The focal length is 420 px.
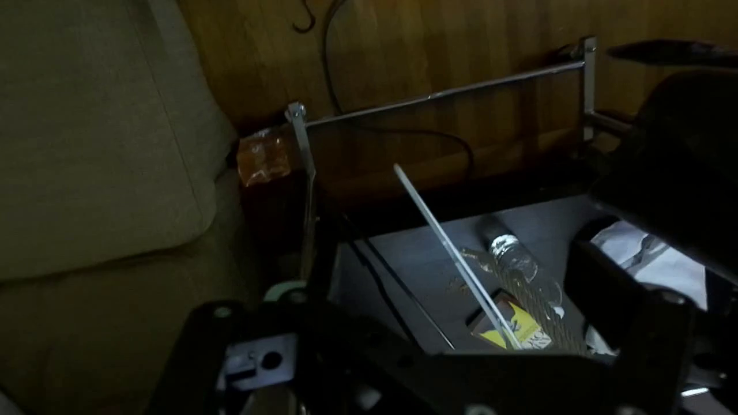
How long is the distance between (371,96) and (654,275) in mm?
733

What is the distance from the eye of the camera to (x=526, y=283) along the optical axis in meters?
0.679

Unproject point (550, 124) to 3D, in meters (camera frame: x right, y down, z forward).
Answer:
(0.496, -0.234, 1.172)

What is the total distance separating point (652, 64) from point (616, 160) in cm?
19.0

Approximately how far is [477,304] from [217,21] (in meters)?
0.855

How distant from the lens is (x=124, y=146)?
0.619 m

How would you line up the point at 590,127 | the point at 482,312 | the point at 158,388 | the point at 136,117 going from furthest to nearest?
the point at 590,127
the point at 482,312
the point at 136,117
the point at 158,388

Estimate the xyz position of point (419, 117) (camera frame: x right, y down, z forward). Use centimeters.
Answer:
(12.7, -24.5, 112.6)

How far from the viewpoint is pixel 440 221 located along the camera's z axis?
75.0 cm

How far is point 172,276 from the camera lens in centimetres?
73.3

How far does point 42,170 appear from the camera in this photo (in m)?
0.616

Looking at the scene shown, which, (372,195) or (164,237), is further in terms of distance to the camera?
(372,195)

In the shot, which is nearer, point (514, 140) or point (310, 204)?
point (310, 204)

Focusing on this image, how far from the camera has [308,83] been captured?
1.060 metres

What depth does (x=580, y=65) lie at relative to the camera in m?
1.004

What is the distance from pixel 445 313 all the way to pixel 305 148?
0.493 metres

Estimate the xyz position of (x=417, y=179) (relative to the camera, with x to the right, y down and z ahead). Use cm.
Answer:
(13.0, -8.4, 119.7)

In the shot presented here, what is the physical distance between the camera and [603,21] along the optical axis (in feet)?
3.574

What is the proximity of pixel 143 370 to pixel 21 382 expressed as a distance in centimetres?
22.6

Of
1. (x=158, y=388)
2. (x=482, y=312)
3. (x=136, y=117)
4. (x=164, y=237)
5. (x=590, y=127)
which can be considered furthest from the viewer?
(x=590, y=127)

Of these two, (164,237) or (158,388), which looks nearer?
(158,388)

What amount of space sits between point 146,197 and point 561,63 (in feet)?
3.120

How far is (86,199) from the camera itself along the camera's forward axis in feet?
2.108
